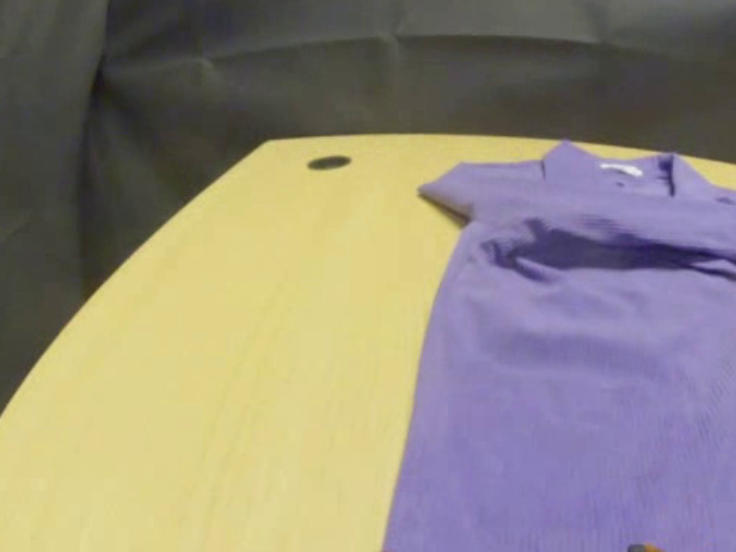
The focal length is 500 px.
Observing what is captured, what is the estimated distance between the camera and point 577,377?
0.25 m

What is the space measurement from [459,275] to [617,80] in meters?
0.54

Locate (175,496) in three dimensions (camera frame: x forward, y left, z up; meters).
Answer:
(0.218, 0.109, -0.118)

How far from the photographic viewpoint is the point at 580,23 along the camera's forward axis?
60.4 centimetres

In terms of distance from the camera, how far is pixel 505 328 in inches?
11.55

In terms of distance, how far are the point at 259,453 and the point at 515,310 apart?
18.7cm

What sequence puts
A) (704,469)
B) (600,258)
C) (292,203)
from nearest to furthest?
(704,469) → (600,258) → (292,203)

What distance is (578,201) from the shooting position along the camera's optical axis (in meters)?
0.38

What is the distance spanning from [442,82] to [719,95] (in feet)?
1.42

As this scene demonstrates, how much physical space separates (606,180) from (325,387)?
17.60 inches

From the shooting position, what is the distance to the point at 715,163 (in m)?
0.62

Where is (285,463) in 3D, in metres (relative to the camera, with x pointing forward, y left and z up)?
(0.229, 0.046, -0.103)

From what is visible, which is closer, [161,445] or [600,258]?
[161,445]

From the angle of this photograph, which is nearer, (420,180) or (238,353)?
(238,353)

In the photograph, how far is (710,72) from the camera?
0.56 m

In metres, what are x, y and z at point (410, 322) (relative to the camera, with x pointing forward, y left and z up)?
(0.321, -0.028, -0.035)

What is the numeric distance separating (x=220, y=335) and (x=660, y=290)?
0.32 meters

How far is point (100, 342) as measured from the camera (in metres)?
0.35

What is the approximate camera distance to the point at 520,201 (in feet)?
1.30

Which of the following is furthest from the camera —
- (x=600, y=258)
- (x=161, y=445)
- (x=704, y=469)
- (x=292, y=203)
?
(x=292, y=203)

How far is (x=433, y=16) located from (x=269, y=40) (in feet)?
0.88

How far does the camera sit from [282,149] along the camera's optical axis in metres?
0.75

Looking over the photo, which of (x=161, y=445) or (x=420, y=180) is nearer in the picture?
(x=161, y=445)
